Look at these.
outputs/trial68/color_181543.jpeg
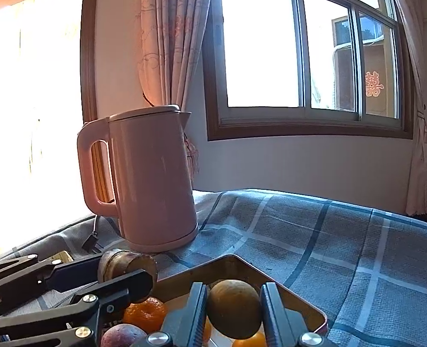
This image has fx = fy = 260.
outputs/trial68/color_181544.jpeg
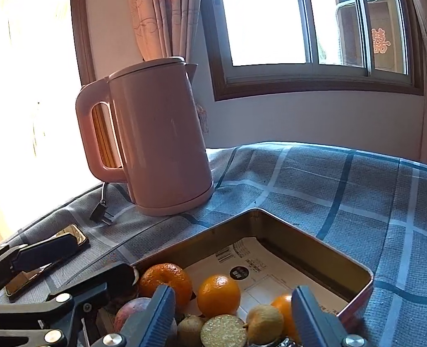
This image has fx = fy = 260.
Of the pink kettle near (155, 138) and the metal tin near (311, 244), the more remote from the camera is the pink kettle.
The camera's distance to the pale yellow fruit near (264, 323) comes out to 0.14 m.
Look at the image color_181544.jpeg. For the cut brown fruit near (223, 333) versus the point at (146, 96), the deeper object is the point at (146, 96).
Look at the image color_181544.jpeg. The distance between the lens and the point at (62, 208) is 0.41 m.
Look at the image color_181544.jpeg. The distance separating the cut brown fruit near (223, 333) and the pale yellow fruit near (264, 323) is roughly 0.03 m.
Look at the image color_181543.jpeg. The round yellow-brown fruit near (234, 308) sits 0.10 m from the camera.
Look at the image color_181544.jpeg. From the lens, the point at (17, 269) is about 0.13 m away.
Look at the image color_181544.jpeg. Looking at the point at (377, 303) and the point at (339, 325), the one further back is the point at (377, 303).
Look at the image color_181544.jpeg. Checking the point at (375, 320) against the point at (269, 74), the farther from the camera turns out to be the point at (269, 74).
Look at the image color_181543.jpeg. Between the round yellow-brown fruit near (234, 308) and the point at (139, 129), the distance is 0.32 m.
